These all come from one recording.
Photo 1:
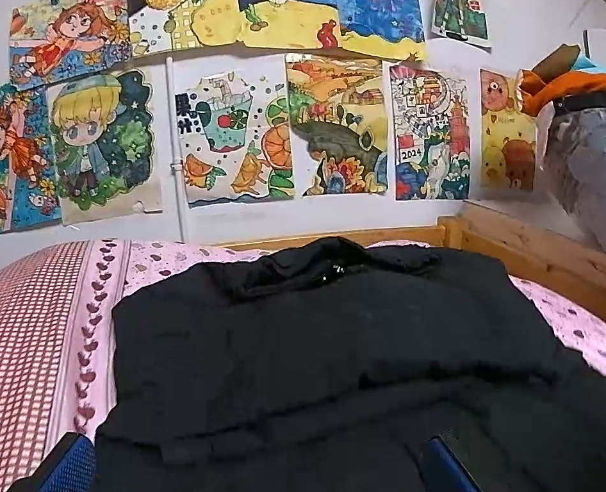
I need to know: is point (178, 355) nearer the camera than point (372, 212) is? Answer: yes
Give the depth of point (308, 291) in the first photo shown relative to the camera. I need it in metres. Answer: 0.361 m
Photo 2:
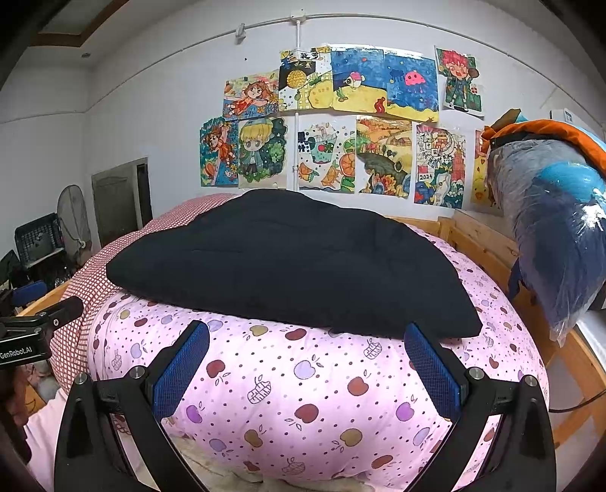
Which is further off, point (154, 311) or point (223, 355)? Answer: point (154, 311)
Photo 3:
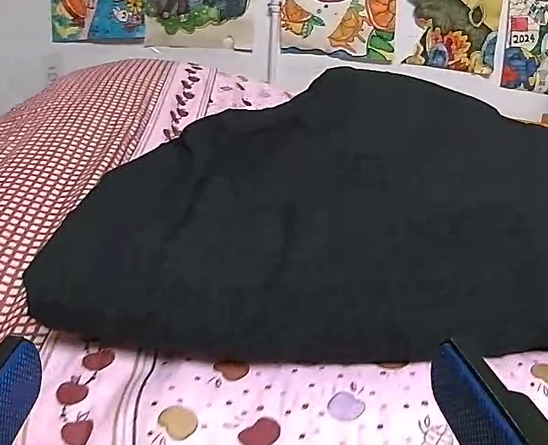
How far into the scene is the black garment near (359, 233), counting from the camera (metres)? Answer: 0.236 m
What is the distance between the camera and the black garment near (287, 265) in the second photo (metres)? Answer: 0.232 m
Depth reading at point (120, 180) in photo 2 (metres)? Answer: 1.253 m
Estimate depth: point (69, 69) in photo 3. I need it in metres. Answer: 1.046 m
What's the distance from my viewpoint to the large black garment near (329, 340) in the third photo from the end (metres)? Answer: 0.287 m
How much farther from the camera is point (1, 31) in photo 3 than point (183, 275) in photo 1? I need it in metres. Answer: 0.514 m
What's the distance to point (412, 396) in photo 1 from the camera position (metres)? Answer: 0.256 m
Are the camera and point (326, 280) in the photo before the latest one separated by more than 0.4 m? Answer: no
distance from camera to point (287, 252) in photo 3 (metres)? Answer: 0.233 m
